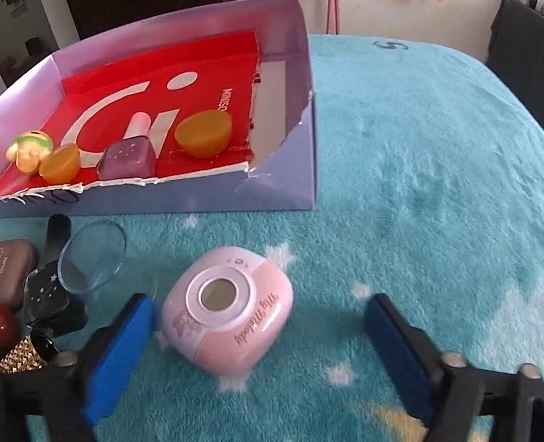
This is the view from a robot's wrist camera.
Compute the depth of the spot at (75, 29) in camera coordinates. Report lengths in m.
roughly 0.998 m
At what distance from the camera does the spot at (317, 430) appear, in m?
roughly 0.093 m
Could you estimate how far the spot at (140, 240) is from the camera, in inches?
roughly 6.2 in
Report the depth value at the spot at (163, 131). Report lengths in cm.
roughly 21.8 cm
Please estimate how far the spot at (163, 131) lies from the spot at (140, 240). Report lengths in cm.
roughly 10.2 cm
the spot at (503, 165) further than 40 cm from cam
no
